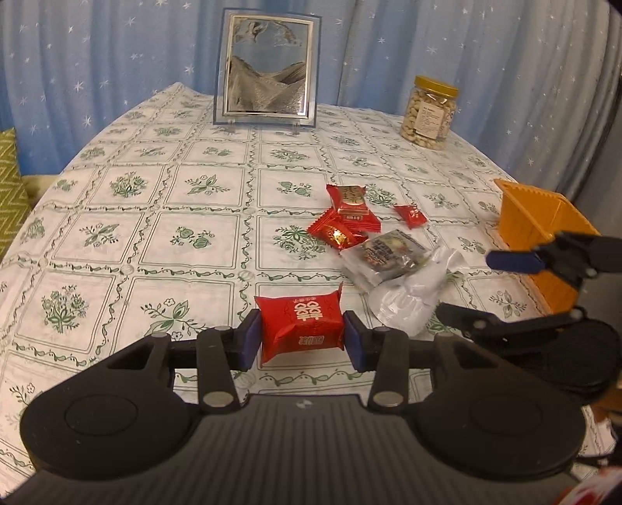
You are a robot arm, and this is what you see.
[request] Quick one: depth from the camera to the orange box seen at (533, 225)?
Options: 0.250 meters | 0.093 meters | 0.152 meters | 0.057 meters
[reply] 0.250 meters
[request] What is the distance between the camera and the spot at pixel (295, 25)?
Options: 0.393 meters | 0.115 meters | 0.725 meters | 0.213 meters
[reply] 0.393 meters
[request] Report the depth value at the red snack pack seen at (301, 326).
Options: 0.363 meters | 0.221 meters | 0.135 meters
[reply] 0.135 meters
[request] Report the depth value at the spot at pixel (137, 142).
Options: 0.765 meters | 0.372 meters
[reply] 0.372 meters
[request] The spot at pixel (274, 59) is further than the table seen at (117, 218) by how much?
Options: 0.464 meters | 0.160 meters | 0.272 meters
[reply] 0.160 meters
